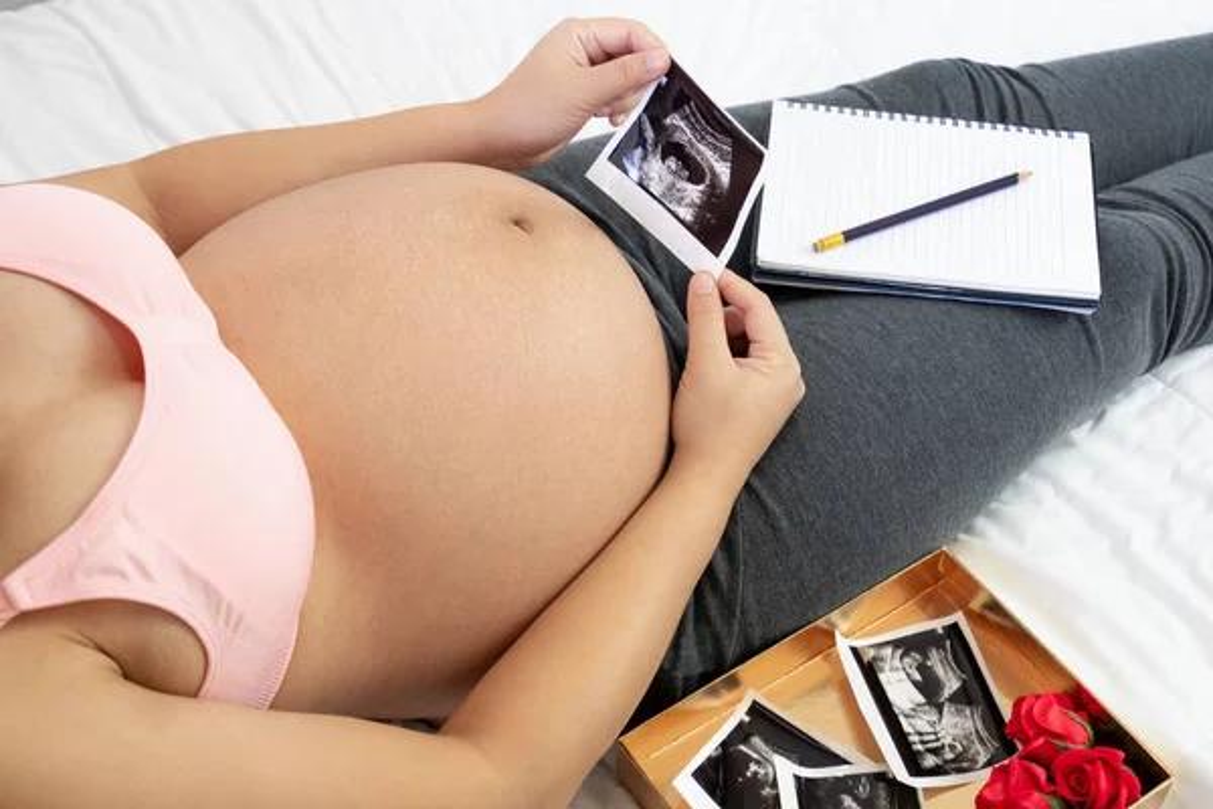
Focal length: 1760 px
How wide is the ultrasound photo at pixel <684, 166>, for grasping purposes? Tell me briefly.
Side to side, the width of the ultrasound photo at pixel <684, 166> is about 9.6 cm.
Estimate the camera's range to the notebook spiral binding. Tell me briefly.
From the lens, the notebook spiral binding is about 113.3 cm away.
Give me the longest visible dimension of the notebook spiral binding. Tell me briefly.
The length of the notebook spiral binding is about 18.6 cm.
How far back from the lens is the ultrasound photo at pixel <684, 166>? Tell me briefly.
Measured from the camera, the ultrasound photo at pixel <684, 166> is 97.9 cm away.
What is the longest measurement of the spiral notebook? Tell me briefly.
At its longest, the spiral notebook measures roughly 20.1 cm.
